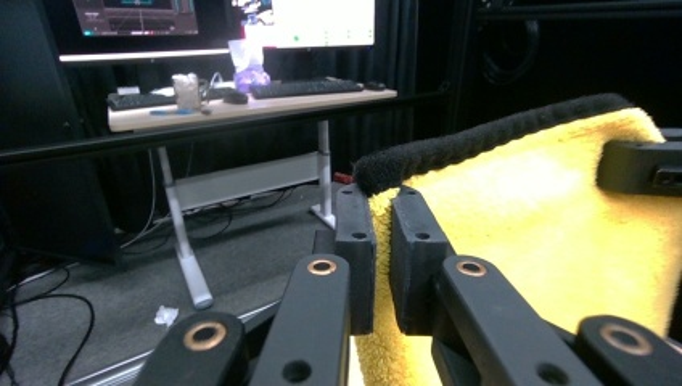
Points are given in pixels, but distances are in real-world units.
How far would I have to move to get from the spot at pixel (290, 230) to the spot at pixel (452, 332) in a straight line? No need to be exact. Straight line: 182 centimeters.
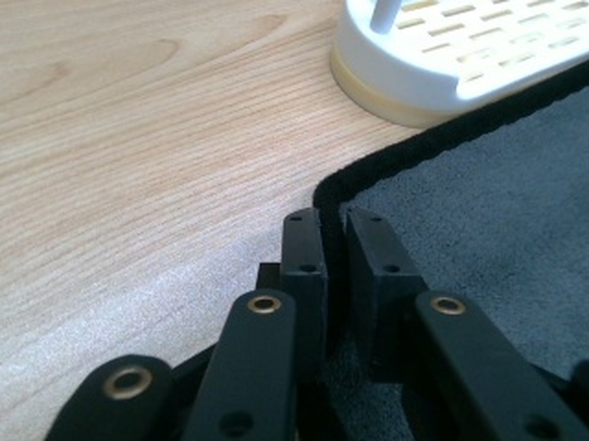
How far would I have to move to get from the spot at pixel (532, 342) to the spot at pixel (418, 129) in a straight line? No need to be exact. Straight line: 9 centimeters.
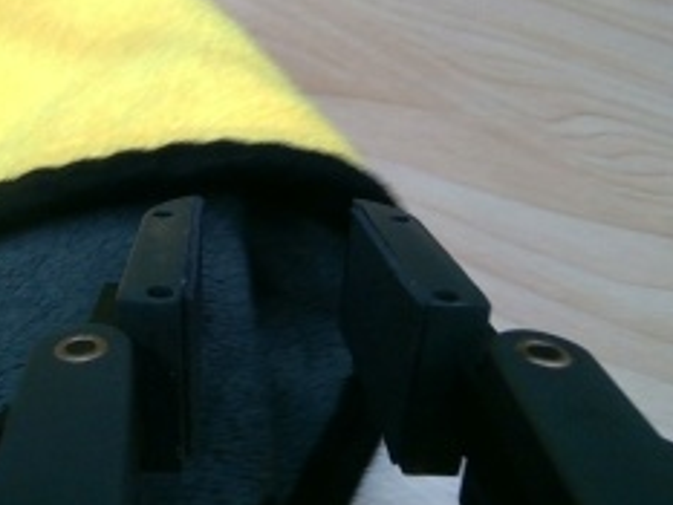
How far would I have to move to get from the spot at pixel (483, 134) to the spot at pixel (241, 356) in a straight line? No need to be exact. Straight line: 11 centimeters.
